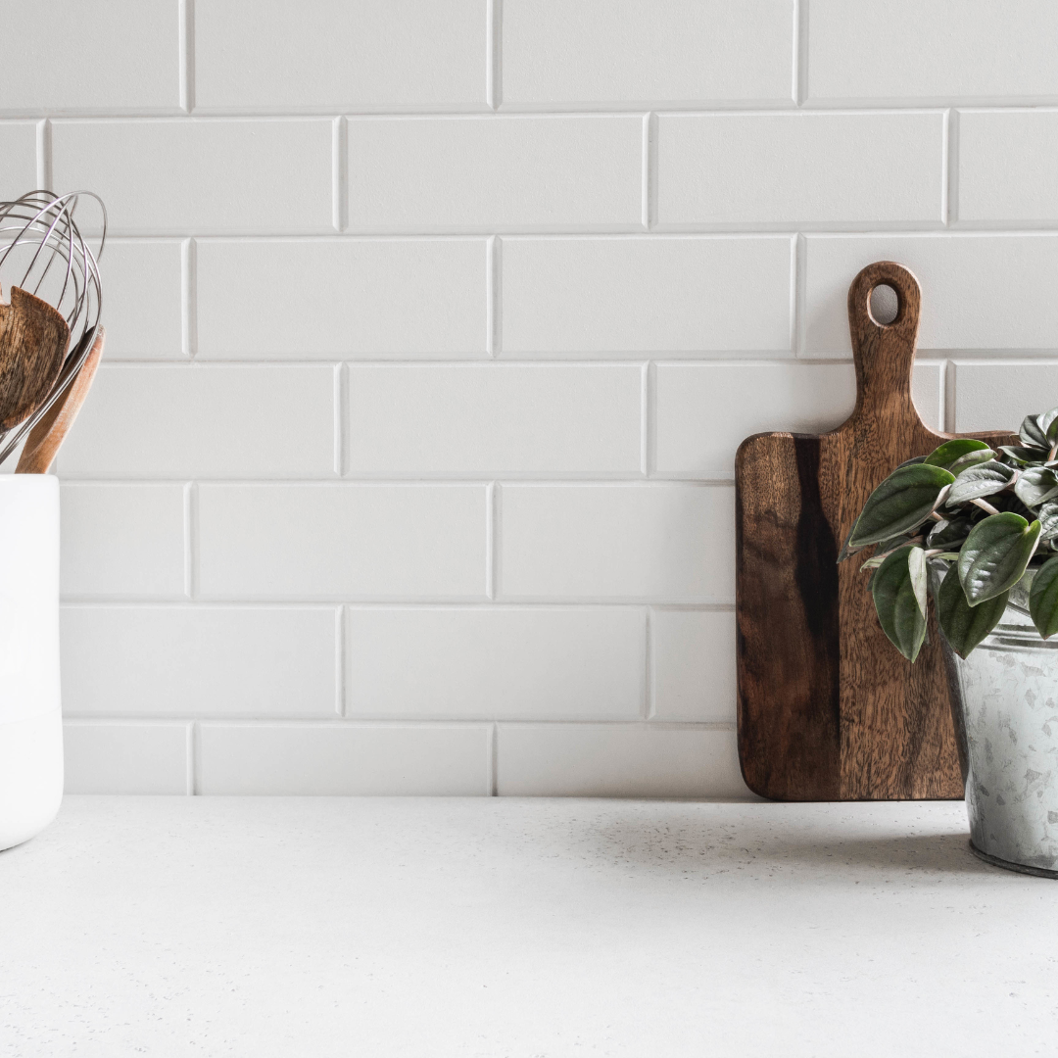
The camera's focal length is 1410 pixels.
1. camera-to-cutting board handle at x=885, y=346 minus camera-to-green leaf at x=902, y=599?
149 mm
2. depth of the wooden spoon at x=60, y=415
884 mm
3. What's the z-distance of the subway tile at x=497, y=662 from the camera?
968 mm
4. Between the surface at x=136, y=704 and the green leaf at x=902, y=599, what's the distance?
520 mm
